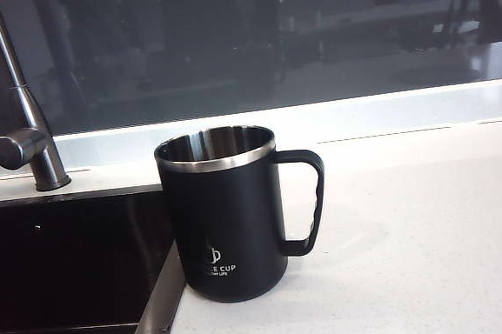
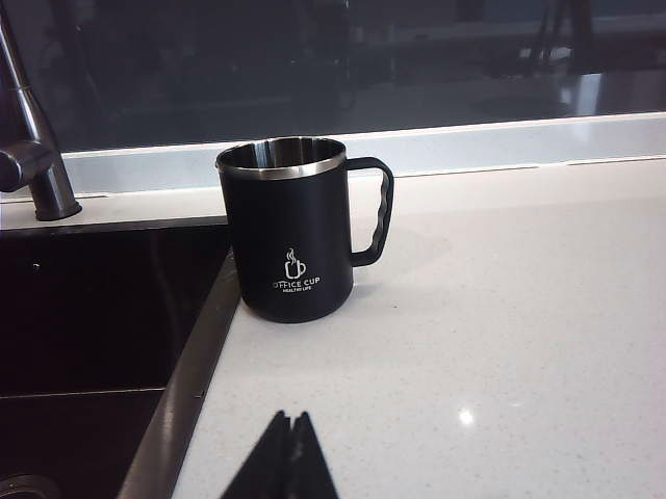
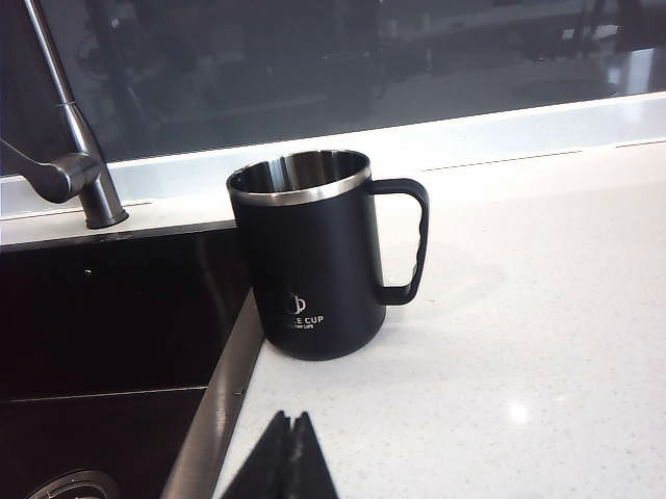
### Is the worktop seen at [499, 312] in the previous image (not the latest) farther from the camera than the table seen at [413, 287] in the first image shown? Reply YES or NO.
YES

